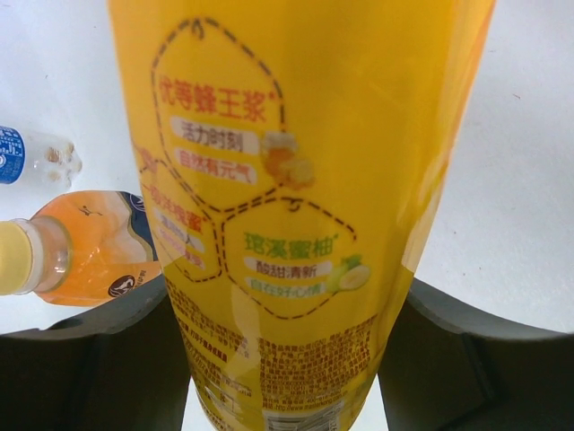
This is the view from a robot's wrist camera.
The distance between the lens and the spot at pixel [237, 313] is 0.073 m.
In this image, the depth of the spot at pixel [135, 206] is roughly 0.201 m.
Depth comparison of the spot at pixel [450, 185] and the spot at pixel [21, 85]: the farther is the spot at pixel [21, 85].
